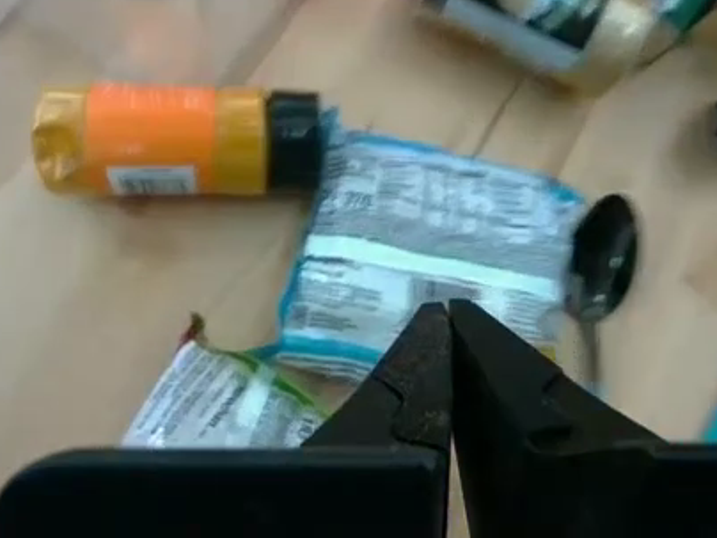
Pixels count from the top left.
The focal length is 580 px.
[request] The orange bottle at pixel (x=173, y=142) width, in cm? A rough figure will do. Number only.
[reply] 5
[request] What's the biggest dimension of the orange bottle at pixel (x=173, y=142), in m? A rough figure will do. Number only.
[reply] 0.11
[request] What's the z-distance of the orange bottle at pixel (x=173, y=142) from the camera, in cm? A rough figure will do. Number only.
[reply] 23
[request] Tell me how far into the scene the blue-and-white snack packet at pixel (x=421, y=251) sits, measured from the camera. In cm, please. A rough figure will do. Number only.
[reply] 25
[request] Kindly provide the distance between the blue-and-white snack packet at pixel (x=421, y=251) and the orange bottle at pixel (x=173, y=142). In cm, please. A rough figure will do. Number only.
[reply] 11
